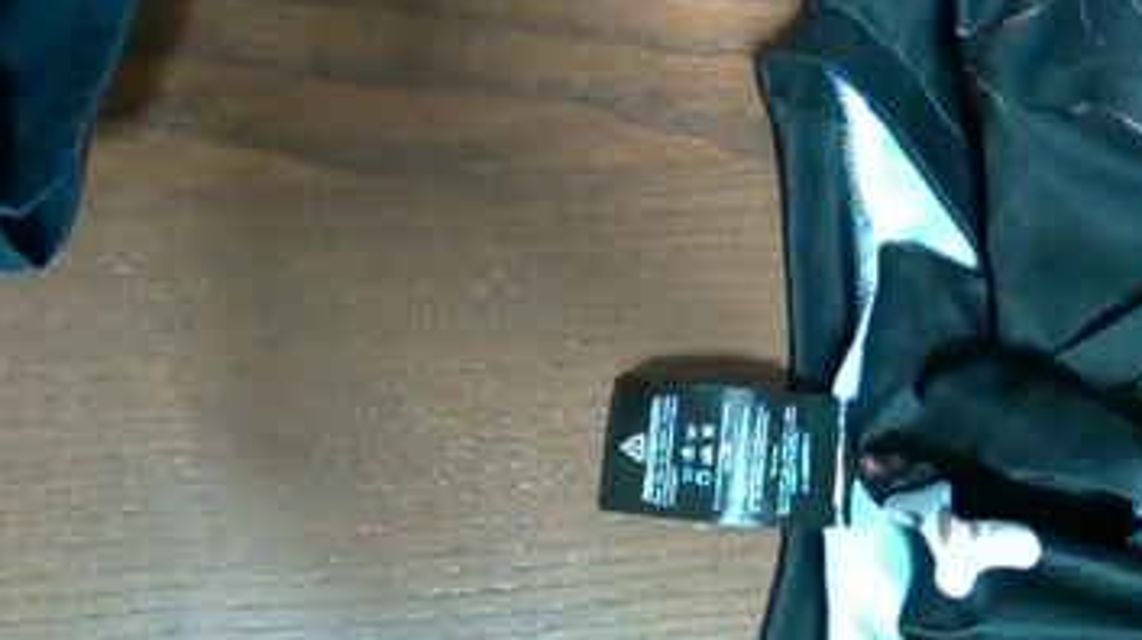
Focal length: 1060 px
> Tell me how far into the scene the black care label at 726,454 sits, measured from the camera. Report lengths in cm.
23.5
> What size is the black care label at 726,454 along its longest edge in cm?
5.2
> Not the length, the width: how wide is the black care label at 726,454 in cm?
3.0
